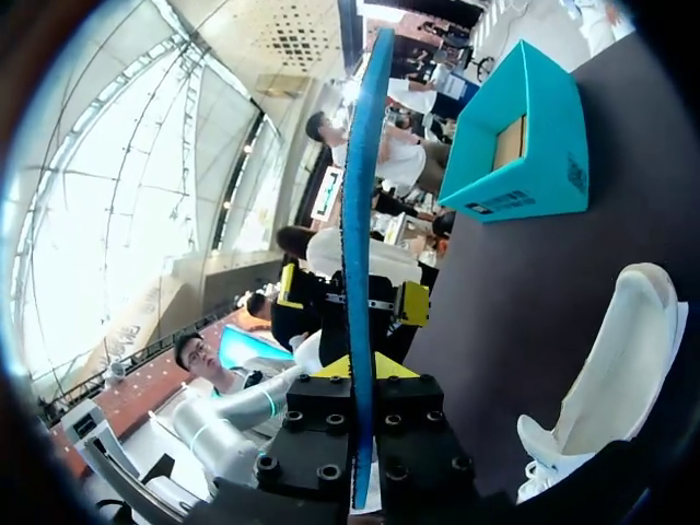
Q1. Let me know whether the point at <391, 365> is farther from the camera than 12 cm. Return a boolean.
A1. false

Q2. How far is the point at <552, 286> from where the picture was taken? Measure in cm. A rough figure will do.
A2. ~27 cm

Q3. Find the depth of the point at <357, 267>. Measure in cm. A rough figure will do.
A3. ~7 cm

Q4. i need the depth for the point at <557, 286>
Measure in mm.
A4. ~258 mm

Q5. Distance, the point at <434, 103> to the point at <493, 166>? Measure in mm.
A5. ~2182 mm

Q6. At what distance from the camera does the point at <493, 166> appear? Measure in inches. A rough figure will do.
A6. ~21 in

